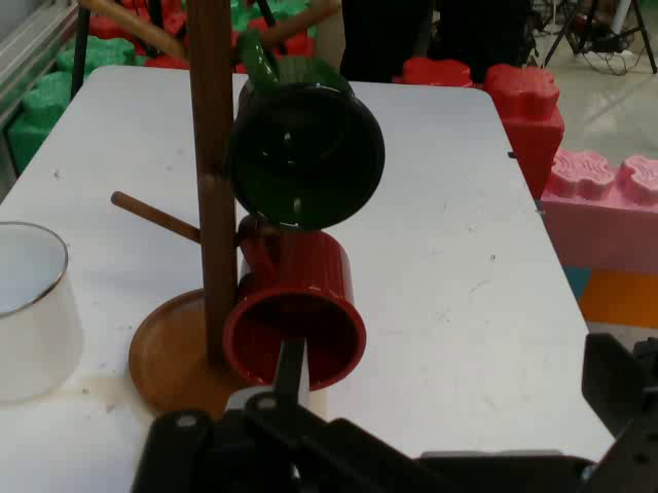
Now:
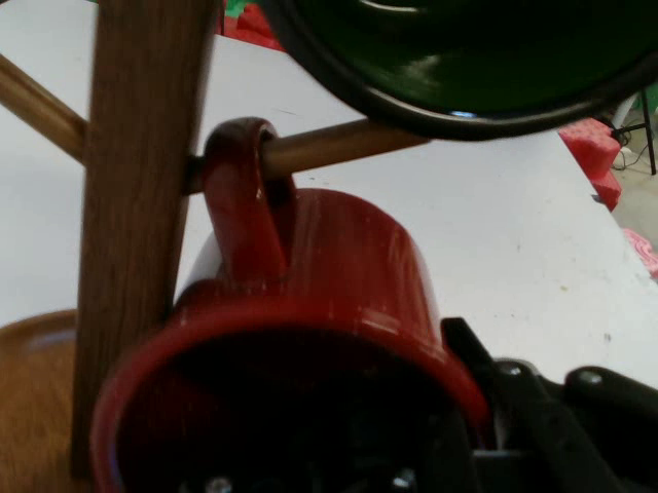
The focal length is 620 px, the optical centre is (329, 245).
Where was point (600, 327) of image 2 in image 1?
[490, 250]
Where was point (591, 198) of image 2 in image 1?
[507, 156]
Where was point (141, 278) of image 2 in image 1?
[225, 280]
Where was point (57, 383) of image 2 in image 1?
[192, 326]
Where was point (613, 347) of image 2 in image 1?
[495, 263]
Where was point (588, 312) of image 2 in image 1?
[484, 243]
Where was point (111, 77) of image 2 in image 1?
[206, 221]
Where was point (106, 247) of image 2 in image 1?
[211, 271]
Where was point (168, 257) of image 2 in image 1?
[233, 271]
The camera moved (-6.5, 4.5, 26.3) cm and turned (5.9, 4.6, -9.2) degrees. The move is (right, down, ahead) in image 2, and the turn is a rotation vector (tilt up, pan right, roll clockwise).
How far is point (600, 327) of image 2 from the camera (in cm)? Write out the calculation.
Same point in image 1: (490, 250)
Lens distortion: small
Corrected for the turn = (490, 250) rotated by (-5.9, -4.6, 9.2) degrees = (431, 335)
Parallax in x = 431 - 600 = -169 px
Pixels from centre = 431 - 329 = 102 px
Depth = (focal length * move right - pixels from centre * move ahead) / parallax = (620 * (-6.5) - 102 * 26.3) / (-169) = (-4030 - 2682.6) / (-169) = -6712.6 / (-169) = 39.7 cm
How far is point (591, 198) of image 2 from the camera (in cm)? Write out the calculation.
Same point in image 1: (507, 156)
Lens distortion: small
Corrected for the turn = (507, 156) rotated by (-5.9, -4.6, 9.2) degrees = (460, 246)
Parallax in x = 460 - 591 = -131 px
Pixels from centre = 460 - 329 = 131 px
Depth = (focal length * move right - pixels from centre * move ahead) / parallax = (620 * (-6.5) - 131 * 26.3) / (-131) = (-4030 - 3445.3) / (-131) = -7475.3 / (-131) = 57.1 cm
